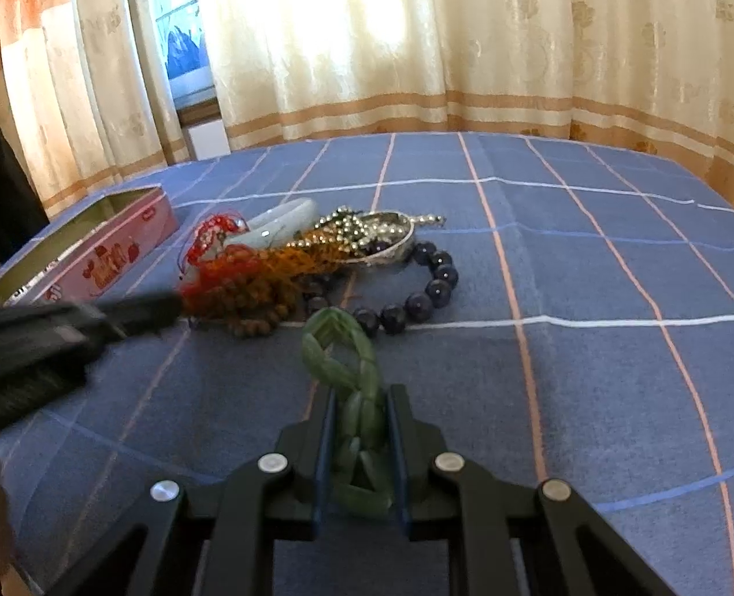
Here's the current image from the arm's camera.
(1) What depth does the camera see pixel (184, 202) at, in centimetres? Round it.
Solution: From the lens, pixel (184, 202) is about 38 centimeters away.
(2) What's the distance from my viewpoint to pixel (437, 440), in centimetres? Round it.
Solution: As far as I can tell, pixel (437, 440) is 8 centimeters from the camera.
(3) How far from the camera would you say pixel (135, 383) is, in centimetres? Round it.
Solution: From where the picture was taken, pixel (135, 383) is about 16 centimeters away.
(4) Is pixel (295, 257) further back in the scene than pixel (412, 579)?
Solution: Yes
